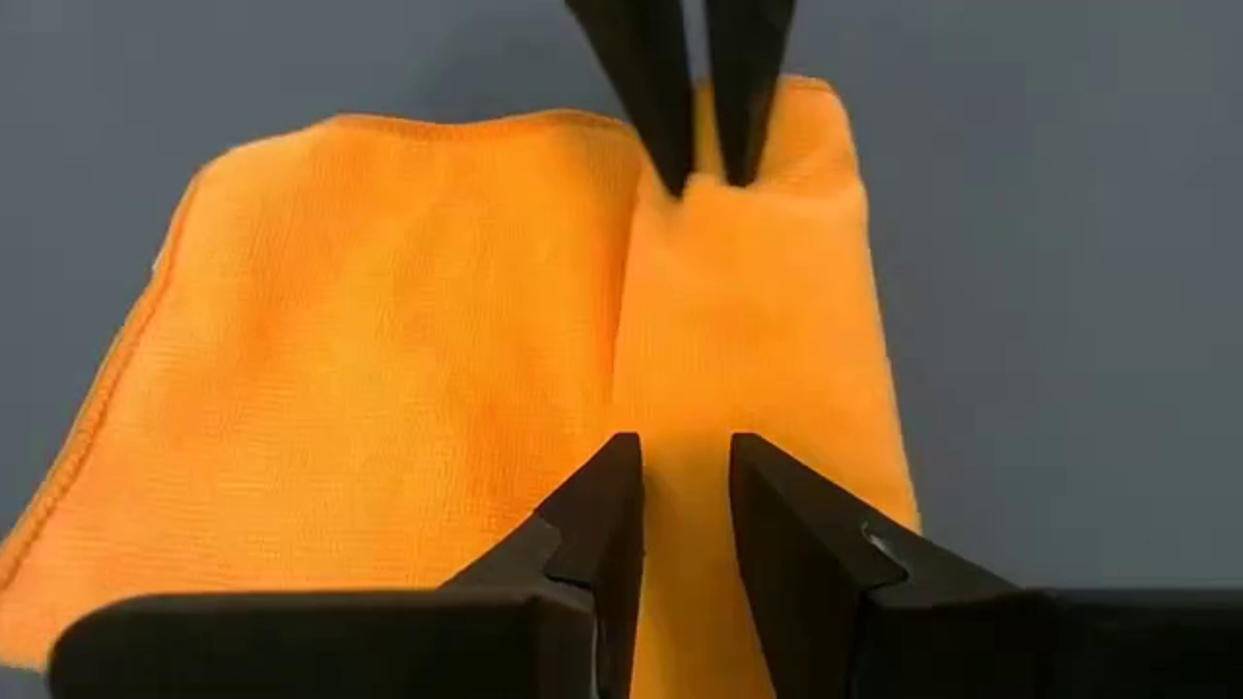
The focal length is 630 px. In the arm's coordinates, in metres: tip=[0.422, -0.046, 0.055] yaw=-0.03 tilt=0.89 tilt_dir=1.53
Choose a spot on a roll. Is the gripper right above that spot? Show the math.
Roll: at (756, 292)
Where the gripper would land: (678, 493)
Gap right in the image ≈ 0.017 m
Gap up in the image ≈ 0.040 m
Image right, in the arm's axes = (cos(yaw), sin(yaw)) = (cos(-0.03), sin(-0.03)) = (1.000, -0.030)
Image up, in the arm's axes = (-sin(yaw), cos(yaw)) = (0.030, 1.000)
Move = gap right × image right + gap up × image up = 0.017 × (1.000, -0.030) + 0.040 × (0.030, 1.000) = (0.018, 0.039) m
Target = tip + move = (0.422, -0.046) + (0.018, 0.039) = (0.440, -0.007) m
Length of the move = √(0.018² + 0.039²) = 0.043 m
Lined up (within 0.02 m)? 0.043 ≥ 0.02, so no
